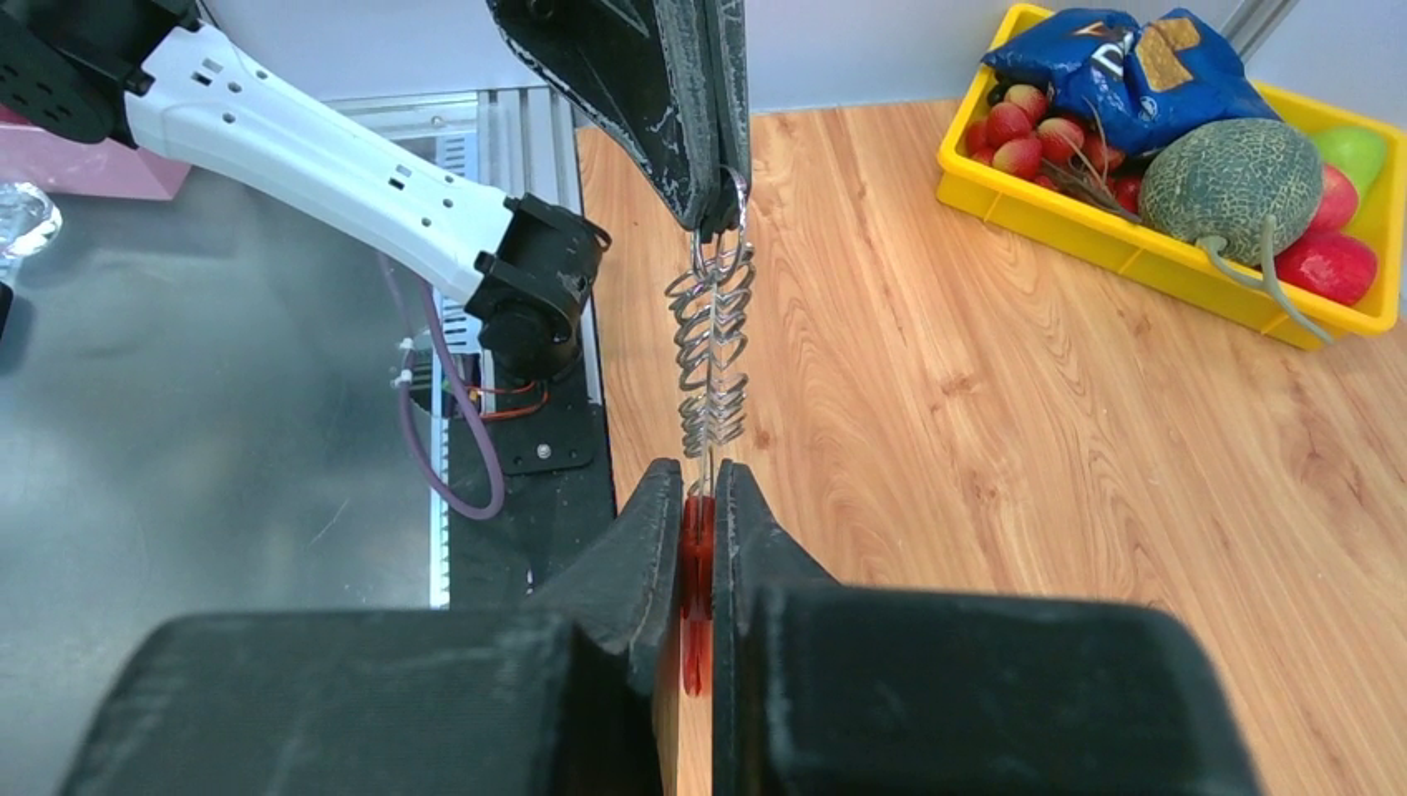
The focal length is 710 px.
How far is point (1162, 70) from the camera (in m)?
0.593
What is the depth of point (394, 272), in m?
0.598
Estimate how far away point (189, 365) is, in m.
0.554
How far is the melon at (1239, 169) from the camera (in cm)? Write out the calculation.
True span ≈ 9.4 cm
Endpoints: (1214, 238), (1258, 118)
Apparent span = √((1258 − 1214)² + (238 − 118)²) = 128 px
Distance from the camera = focal length × true span / apparent span = 710 × 9.4 / 128 = 52.1 cm
